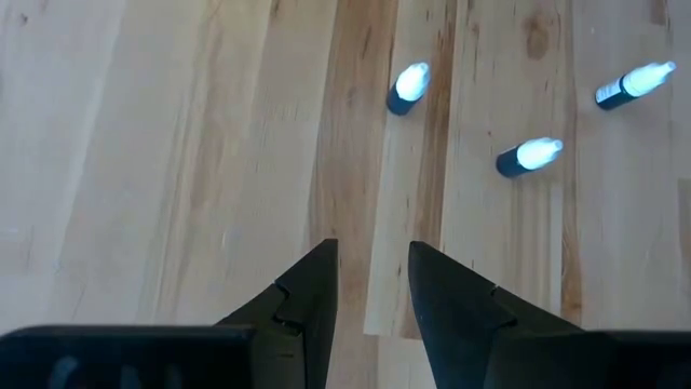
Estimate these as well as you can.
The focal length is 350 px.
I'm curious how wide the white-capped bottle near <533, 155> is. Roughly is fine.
Approx. 2 cm

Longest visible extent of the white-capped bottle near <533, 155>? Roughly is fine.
Approx. 5 cm

